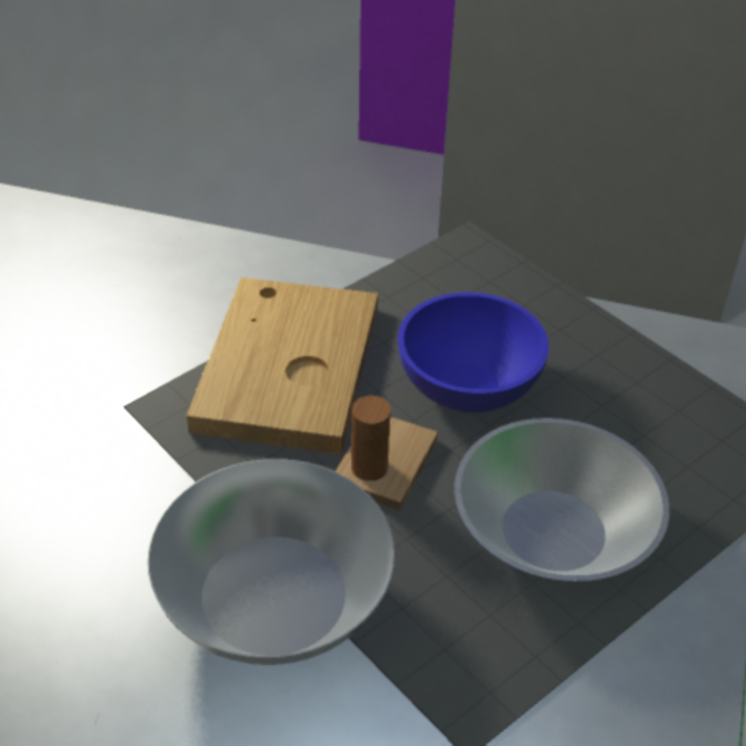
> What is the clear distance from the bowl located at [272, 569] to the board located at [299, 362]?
2.7 inches
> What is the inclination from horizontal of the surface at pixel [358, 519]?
59°
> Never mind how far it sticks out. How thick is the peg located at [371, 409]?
1.1 inches
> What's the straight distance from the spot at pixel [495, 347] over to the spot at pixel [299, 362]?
6.2 inches
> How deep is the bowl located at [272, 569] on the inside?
1.8 inches
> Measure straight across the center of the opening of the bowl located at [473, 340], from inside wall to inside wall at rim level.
4.2 inches
